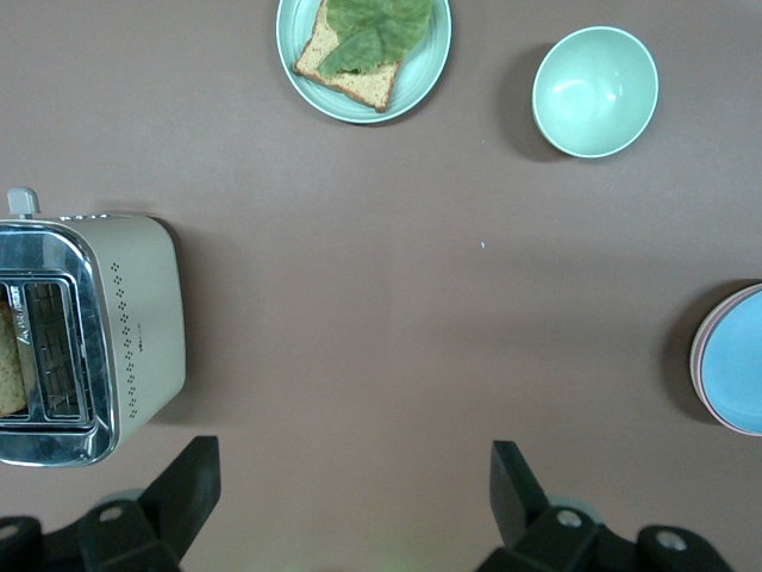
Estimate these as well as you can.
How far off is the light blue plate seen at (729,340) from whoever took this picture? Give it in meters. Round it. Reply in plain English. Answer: 0.56m.
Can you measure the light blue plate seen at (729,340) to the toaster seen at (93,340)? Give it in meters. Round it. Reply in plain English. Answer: Best guess: 0.72m.
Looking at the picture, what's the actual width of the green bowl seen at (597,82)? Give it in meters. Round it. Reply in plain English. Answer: The green bowl seen at (597,82): about 0.14m.
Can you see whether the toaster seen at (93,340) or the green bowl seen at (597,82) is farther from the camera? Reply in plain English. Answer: Looks like the green bowl.
